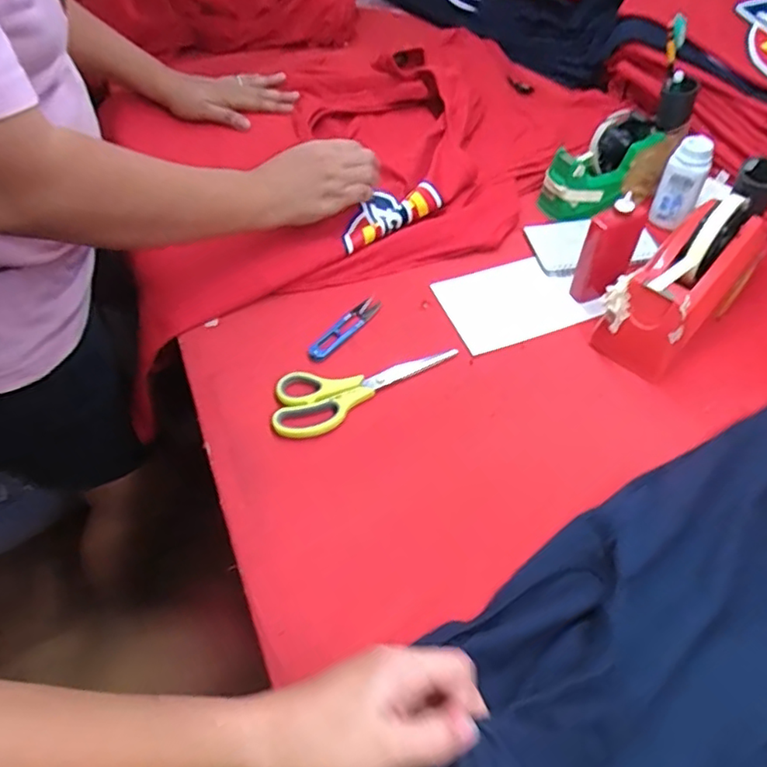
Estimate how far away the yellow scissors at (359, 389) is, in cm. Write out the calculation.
Edge pixels: (277, 382), (457, 355)
Physical size across the line of sight ≈ 17.6 cm
Size in the image = √((457 − 277)² + (382 − 355)²) = 182 px
Focal length ≈ 610 px
Depth = focal length × physical size / size in the image = 610 × 17.6 / 182 = 59.0 cm
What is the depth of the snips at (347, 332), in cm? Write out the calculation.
Edge pixels: (311, 360), (378, 300)
Physical size across the line of sight ≈ 9.3 cm
Size in the image = √((378 − 311)² + (360 − 300)²) = 90 px
Depth = focal length × physical size / size in the image = 610 × 9.3 / 90 = 63.0 cm
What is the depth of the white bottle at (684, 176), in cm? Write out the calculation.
Edge pixels: (701, 134), (662, 229)
Physical size across the line of sight ≈ 11.5 cm
Size in the image = √((701 − 662)² + (229 − 134)²) = 103 px
Depth = focal length × physical size / size in the image = 610 × 11.5 / 103 = 68.1 cm
